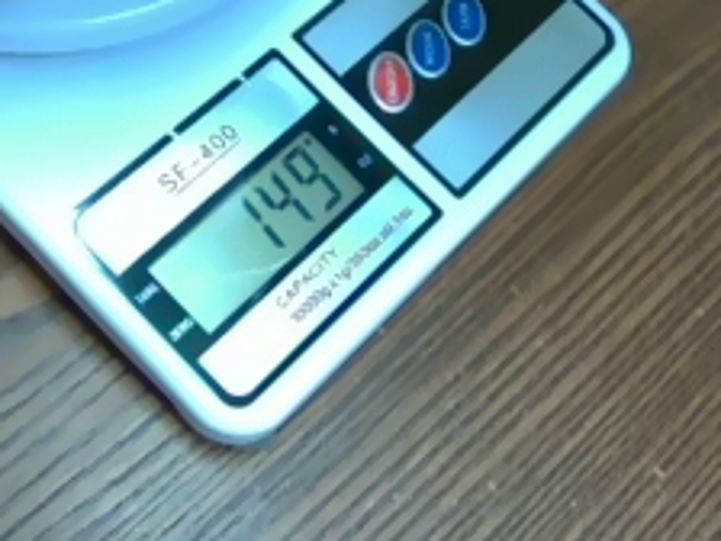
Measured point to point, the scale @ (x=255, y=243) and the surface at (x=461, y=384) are 5.8 cm apart.
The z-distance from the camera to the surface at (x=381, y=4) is 25.7 cm.
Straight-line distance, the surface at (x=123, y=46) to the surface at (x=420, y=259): 8.4 cm.
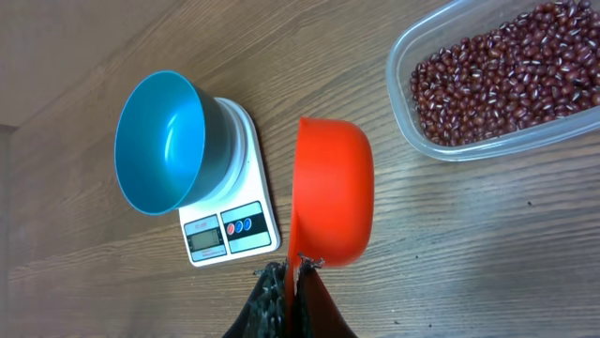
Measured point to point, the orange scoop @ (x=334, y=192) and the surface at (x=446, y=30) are 22.2 cm apart.
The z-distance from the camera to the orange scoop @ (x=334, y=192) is 9.5 cm.
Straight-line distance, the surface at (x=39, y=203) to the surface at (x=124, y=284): 38.8 cm.
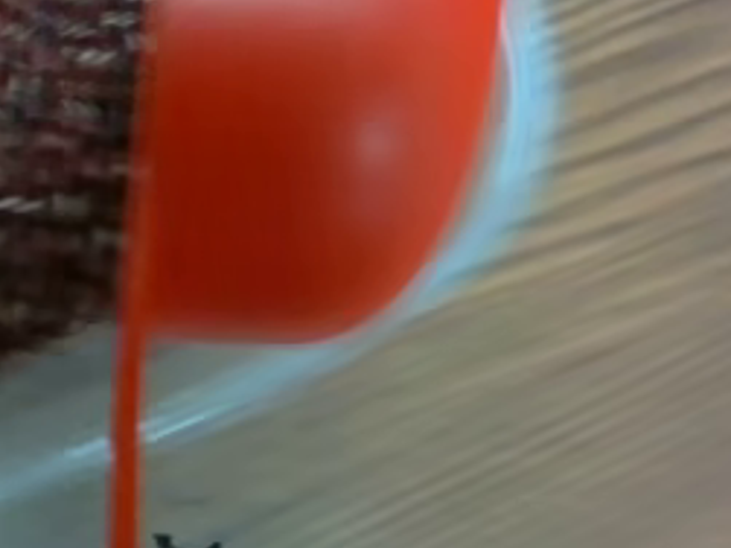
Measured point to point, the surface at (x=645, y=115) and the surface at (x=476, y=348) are 7.8 cm apart.
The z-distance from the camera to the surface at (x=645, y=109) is 27.7 cm.
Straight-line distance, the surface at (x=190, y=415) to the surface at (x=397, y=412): 5.6 cm.
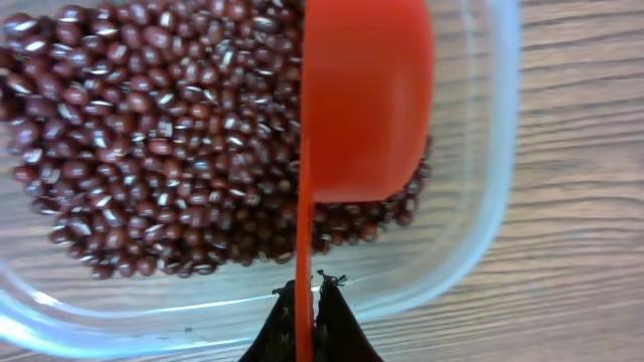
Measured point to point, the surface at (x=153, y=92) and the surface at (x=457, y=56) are 13.0 cm apart.
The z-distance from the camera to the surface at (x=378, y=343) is 20.1 cm.
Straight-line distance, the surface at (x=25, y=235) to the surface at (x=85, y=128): 9.6 cm.
